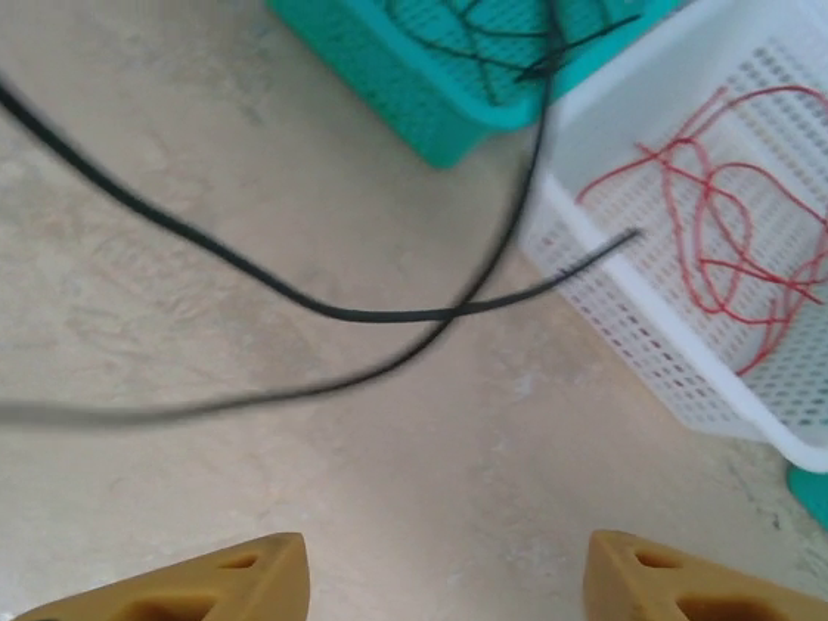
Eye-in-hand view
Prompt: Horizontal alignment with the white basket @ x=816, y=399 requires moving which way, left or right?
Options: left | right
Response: right

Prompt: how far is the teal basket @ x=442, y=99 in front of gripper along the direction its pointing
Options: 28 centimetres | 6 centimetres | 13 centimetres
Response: 28 centimetres

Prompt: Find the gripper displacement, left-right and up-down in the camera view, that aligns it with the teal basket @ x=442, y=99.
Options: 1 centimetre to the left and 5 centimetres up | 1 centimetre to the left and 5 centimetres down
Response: 1 centimetre to the left and 5 centimetres up

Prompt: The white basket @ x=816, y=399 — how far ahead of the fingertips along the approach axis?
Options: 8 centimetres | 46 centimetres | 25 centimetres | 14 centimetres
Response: 25 centimetres

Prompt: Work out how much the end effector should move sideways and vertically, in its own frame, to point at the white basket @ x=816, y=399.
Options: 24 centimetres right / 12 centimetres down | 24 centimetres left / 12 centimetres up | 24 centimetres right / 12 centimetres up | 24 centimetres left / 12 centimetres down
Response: 24 centimetres right / 12 centimetres down

